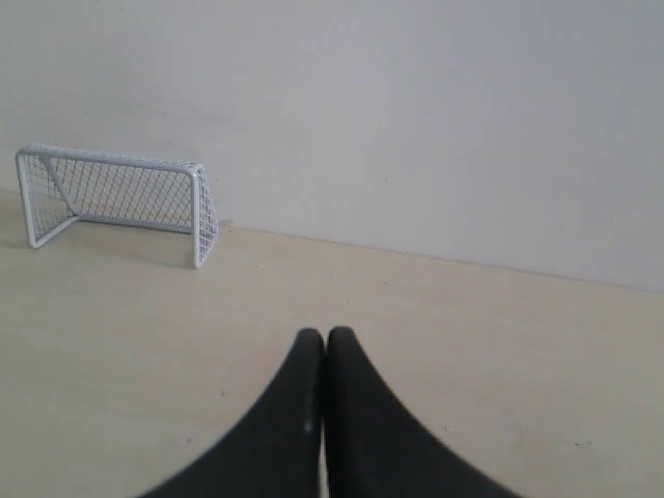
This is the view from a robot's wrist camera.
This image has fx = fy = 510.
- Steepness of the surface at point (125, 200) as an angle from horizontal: 87 degrees
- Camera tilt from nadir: 63 degrees
